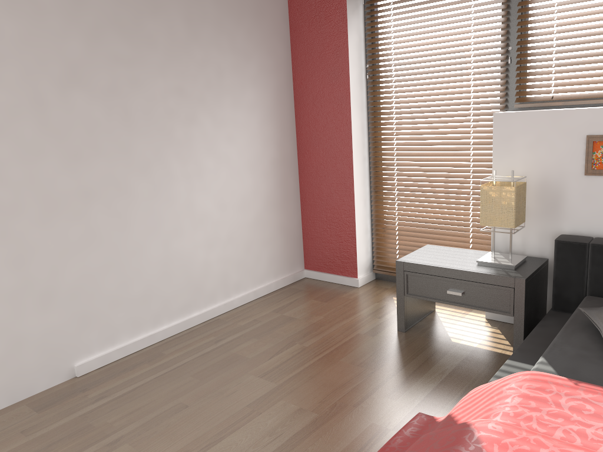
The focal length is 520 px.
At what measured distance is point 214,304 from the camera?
3.42 m

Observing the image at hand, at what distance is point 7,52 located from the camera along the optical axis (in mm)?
2327

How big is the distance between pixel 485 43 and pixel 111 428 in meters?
2.89

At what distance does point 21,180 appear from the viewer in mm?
2418

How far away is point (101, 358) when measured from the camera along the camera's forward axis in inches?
110

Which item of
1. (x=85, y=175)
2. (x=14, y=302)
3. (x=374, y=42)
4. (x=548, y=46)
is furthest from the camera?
(x=374, y=42)

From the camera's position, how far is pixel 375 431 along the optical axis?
2092mm

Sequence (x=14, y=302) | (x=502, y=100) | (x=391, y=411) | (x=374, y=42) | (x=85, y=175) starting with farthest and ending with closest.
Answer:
1. (x=374, y=42)
2. (x=502, y=100)
3. (x=85, y=175)
4. (x=14, y=302)
5. (x=391, y=411)

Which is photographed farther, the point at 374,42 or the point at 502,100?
the point at 374,42

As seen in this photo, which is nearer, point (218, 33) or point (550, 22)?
point (550, 22)

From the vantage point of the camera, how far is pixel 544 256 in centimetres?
284

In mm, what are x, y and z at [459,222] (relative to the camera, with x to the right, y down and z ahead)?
(1037, -25, 3426)

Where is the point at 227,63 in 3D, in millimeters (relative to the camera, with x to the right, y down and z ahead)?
(-473, -1035, 3318)

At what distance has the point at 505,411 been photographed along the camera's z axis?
1.60m

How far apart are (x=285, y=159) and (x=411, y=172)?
0.91 metres

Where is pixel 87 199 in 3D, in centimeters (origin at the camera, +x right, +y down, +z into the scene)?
(-110, -14, 268)

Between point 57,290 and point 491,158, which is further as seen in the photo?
point 491,158

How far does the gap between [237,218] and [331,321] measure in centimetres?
93

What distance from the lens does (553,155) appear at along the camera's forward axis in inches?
107

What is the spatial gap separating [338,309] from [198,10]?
2.04 meters

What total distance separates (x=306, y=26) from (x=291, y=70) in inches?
12.6

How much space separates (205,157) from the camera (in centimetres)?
325

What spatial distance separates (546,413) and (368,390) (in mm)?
954
